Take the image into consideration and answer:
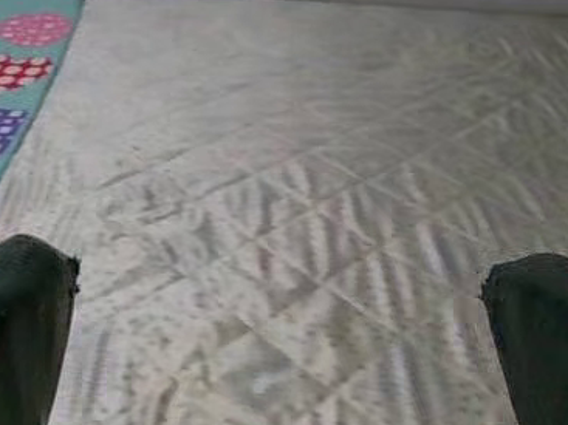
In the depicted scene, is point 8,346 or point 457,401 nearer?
point 8,346

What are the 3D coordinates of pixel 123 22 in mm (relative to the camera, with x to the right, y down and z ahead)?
(-281, -330, 1098)

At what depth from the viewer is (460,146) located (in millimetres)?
878

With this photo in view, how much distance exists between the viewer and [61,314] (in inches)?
3.66

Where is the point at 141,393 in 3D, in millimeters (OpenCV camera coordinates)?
(-117, 149, 507)

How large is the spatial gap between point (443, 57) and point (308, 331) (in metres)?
0.690

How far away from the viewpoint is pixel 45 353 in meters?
0.084

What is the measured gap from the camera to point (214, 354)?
545 mm

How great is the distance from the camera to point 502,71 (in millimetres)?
1089

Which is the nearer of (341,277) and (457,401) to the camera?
(457,401)

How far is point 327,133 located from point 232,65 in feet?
0.764

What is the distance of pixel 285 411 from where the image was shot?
1.663ft

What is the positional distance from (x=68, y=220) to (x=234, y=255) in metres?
0.186

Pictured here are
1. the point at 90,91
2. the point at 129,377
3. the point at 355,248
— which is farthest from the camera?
the point at 90,91

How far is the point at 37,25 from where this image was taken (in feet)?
3.402

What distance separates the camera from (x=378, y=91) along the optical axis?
3.222ft

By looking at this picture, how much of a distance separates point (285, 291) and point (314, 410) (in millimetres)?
137

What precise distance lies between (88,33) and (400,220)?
25.14 inches

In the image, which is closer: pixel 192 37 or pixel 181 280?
pixel 181 280

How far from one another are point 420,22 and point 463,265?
2.272 feet

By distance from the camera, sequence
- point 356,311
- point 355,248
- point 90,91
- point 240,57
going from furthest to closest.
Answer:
point 240,57 → point 90,91 → point 355,248 → point 356,311

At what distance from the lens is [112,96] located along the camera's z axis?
893 millimetres

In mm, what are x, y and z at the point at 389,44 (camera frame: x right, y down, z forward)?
(180, -291, 1136)
